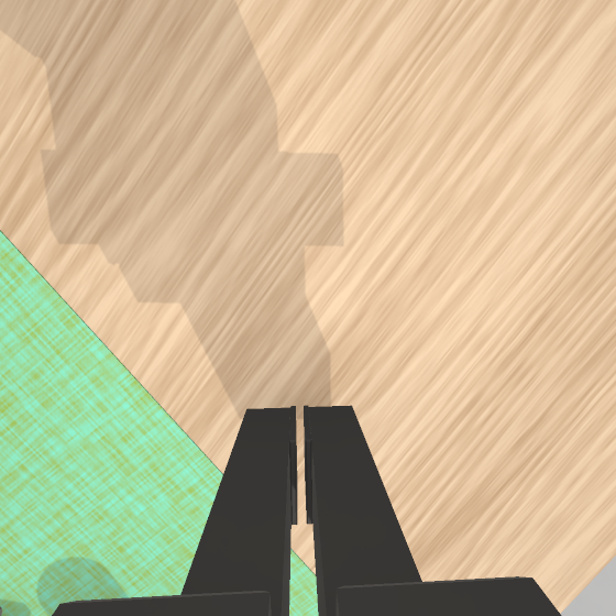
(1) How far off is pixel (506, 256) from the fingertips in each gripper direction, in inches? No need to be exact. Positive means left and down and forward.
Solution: [-3, -2, +0]
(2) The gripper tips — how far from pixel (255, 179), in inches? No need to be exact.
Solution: 3
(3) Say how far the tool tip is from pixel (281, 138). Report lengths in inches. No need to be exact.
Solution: 4
